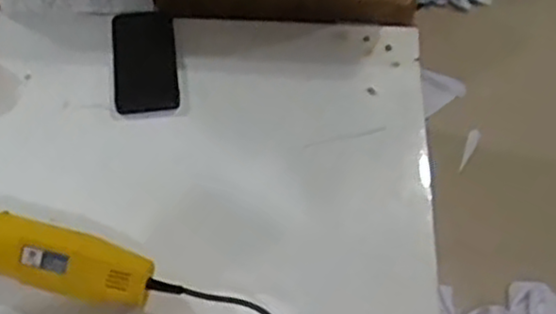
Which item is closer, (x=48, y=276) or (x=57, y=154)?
(x=48, y=276)

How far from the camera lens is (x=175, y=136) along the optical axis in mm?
871

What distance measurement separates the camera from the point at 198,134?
87.4 centimetres

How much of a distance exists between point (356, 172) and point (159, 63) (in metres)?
0.282

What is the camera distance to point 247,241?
84.1cm

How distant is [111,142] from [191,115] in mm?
99

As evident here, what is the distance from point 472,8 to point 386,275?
5.288 feet

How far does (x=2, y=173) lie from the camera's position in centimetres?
84.1

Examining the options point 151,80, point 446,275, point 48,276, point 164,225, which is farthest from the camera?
point 446,275

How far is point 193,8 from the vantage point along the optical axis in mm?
1053

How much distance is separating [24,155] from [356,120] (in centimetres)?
39.2

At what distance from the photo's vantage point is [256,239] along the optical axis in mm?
844

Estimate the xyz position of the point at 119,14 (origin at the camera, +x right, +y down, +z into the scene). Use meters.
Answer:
(-0.209, -0.187, 0.985)

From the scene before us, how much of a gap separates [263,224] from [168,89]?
8.35 inches

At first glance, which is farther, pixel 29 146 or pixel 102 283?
pixel 29 146

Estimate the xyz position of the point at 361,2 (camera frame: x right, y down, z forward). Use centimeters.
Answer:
(10.7, -19.8, 97.6)

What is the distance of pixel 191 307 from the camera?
28.13 inches

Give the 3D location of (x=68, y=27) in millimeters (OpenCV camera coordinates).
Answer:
(-282, -174, 1005)

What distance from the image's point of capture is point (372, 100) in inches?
35.84

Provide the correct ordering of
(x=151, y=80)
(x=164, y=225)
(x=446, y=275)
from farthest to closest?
1. (x=446, y=275)
2. (x=151, y=80)
3. (x=164, y=225)

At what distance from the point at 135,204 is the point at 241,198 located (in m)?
0.120

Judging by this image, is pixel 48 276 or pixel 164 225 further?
pixel 164 225

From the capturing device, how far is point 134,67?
91.8 centimetres
